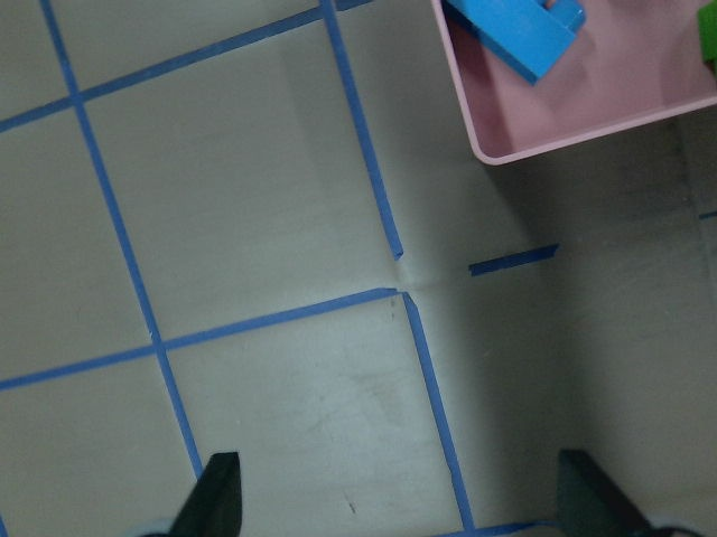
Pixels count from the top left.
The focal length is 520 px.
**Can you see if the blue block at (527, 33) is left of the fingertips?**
no

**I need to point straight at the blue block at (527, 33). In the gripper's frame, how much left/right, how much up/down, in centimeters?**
Go 10.5 cm right and 20.3 cm up.

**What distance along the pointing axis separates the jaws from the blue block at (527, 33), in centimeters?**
23.8 cm more.

